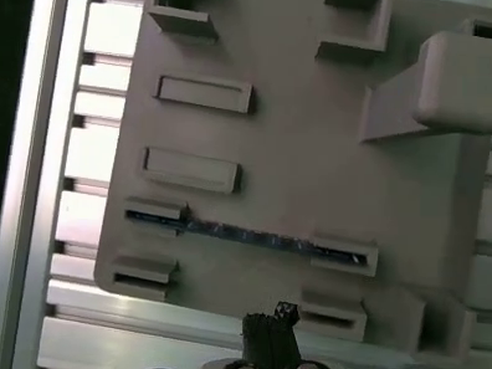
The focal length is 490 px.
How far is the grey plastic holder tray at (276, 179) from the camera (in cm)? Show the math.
True size ≈ 21.5 cm
Edges: (124, 115), (482, 182)
Size in the image = √((482 - 124)² + (182 - 115)²) = 364 px
Depth = focal length × true size / size in the image = 490 × 21.5 / 364 = 28.9 cm
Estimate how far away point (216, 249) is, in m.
0.293
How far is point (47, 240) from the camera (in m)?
0.305
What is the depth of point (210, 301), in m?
0.292
